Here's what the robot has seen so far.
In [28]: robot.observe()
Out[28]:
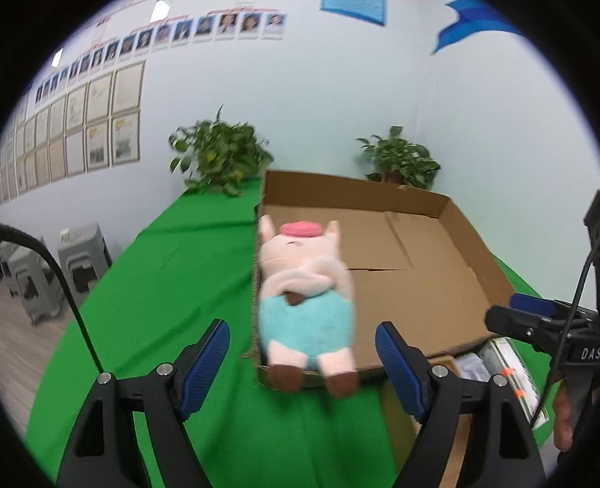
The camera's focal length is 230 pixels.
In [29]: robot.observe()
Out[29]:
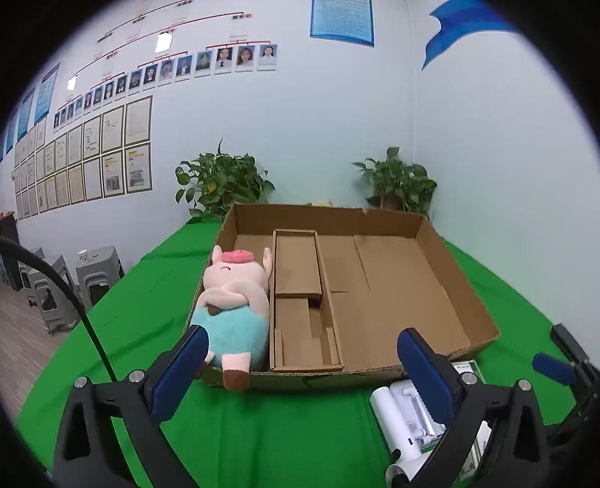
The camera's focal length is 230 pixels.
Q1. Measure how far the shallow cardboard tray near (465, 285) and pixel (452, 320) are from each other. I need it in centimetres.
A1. About 6.9 centimeters.

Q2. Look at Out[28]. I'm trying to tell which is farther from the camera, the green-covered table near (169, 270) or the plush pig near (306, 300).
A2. The green-covered table.

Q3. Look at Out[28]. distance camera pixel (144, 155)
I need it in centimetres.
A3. About 103.4 centimeters.

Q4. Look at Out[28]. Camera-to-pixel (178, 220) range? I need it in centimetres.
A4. About 59.9 centimeters.

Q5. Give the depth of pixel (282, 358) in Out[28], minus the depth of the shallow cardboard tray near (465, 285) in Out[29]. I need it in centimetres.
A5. -17.1 centimeters.

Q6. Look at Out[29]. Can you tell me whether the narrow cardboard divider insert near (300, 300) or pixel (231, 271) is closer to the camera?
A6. Pixel (231, 271).

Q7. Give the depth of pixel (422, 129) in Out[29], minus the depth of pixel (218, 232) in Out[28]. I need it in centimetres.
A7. 47.4 centimeters.

